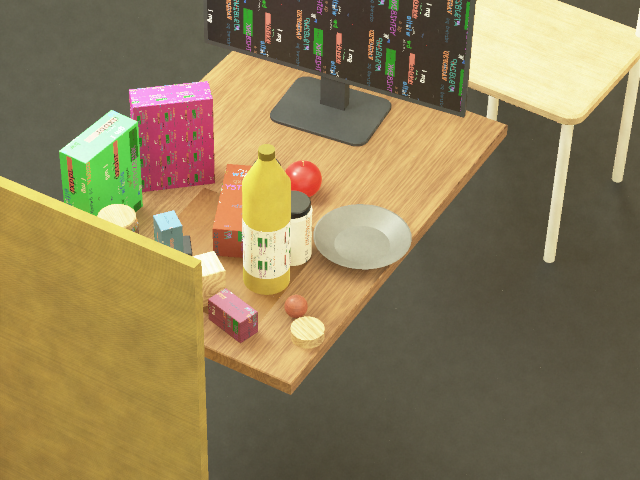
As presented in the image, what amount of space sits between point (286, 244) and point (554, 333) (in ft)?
3.938

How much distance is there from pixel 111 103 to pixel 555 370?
4.916 feet

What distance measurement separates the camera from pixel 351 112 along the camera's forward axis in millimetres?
3772

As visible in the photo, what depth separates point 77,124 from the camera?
16.018ft

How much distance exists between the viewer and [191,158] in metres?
3.551

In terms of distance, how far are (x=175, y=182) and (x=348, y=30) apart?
461 millimetres

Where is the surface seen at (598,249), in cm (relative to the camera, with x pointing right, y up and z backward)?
(69.8, -2.4, -454.5)

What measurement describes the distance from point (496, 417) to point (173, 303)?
5.064 feet

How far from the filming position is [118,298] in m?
2.794

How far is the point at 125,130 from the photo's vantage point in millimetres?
3389

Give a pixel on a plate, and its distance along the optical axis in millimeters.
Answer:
(362, 236), 3490 millimeters

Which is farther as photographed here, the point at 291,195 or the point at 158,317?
the point at 291,195

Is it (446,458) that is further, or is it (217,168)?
(446,458)

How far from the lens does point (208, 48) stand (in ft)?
16.916

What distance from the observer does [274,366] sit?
127.13 inches

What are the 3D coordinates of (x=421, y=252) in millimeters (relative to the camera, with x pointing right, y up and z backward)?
(253, -31, -4523)

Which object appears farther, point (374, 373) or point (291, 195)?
point (374, 373)

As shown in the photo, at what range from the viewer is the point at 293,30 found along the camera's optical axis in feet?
12.099
